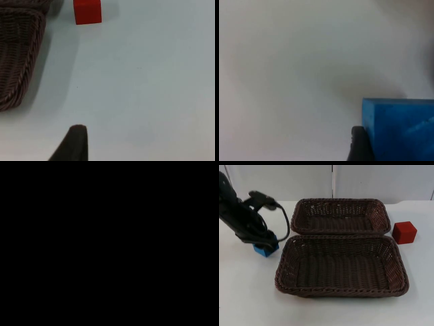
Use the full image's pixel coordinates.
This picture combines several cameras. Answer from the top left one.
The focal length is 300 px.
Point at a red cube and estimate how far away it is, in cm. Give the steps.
Pixel: (87, 5)
Endpoints: (73, 6), (101, 4)
Size in pixels = √((101 - 73)² + (6 - 4)²) = 28 px
Physical size ≈ 4.9 cm
Depth = focal length × physical size / size in pixels = 300 × 4.9 / 28 = 52.5 cm
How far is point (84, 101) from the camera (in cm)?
46.2
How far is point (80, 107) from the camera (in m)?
0.456
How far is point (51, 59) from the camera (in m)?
0.520
